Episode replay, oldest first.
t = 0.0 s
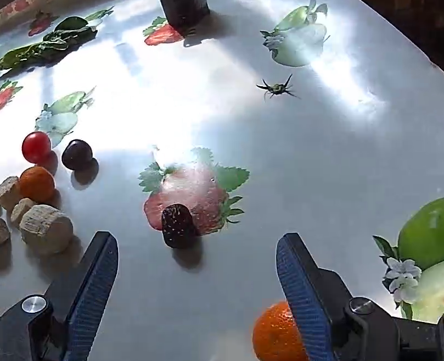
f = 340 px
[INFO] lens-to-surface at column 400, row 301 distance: 143 millimeters.
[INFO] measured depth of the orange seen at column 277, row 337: 127 millimeters.
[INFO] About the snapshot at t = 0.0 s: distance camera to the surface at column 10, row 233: 231 millimeters.
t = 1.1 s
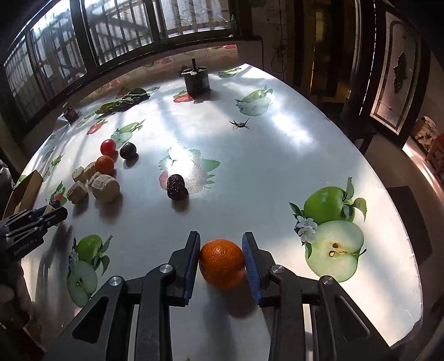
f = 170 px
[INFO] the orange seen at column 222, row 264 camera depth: 98 millimeters.
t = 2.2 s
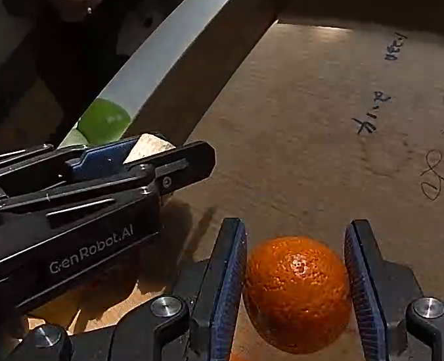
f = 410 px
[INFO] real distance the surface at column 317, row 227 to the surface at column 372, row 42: 110 millimeters.
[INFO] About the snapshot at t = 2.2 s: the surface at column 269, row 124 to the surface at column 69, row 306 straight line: 154 millimeters.
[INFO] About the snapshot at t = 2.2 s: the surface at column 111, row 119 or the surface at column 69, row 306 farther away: The surface at column 111, row 119.
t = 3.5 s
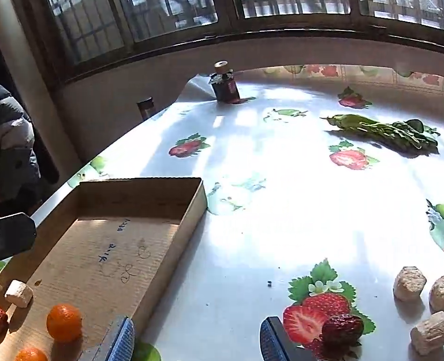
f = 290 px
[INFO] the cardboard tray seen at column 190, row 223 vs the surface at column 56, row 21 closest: The cardboard tray seen at column 190, row 223.
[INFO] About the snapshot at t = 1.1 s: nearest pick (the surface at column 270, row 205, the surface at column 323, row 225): The surface at column 323, row 225.
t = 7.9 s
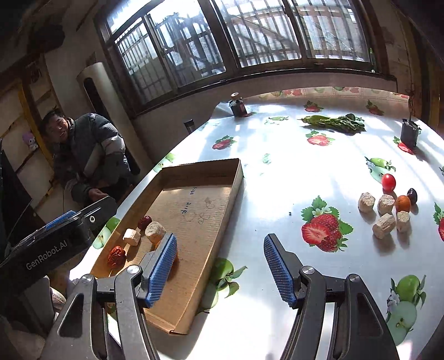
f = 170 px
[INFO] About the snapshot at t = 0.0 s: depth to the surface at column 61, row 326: 70 millimeters.
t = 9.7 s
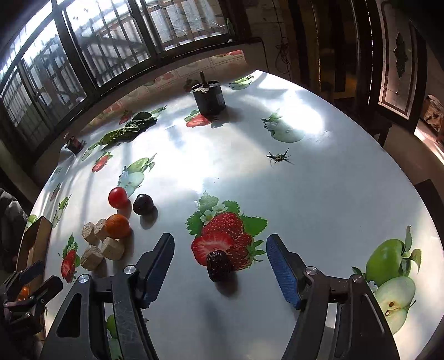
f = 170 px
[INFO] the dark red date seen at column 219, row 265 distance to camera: 118 millimeters.
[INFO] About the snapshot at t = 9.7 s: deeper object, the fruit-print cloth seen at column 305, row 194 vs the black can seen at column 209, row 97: The black can.
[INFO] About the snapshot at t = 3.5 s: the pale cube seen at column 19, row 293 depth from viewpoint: 221 millimeters.
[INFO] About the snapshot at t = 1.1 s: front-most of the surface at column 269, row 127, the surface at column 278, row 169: The surface at column 278, row 169.
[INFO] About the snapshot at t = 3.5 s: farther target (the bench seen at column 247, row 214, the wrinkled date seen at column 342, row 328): The bench.
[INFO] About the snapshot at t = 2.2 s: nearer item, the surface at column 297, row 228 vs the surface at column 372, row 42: The surface at column 297, row 228.
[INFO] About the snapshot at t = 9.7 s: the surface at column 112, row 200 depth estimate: 195 millimeters.
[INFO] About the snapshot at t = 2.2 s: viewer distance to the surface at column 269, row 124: 213 millimeters.
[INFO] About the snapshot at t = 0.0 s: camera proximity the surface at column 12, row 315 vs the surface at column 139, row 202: The surface at column 12, row 315.
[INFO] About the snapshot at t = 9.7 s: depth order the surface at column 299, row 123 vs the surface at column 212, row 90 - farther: The surface at column 212, row 90.
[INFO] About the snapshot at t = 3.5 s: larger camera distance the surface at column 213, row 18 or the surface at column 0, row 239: The surface at column 213, row 18.
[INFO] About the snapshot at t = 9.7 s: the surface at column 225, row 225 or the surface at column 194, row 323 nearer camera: The surface at column 194, row 323.
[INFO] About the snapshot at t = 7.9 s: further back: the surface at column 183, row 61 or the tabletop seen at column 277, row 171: The surface at column 183, row 61.
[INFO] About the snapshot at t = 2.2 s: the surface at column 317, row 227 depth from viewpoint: 172 millimeters.
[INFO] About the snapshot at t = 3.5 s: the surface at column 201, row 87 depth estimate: 692 millimeters.
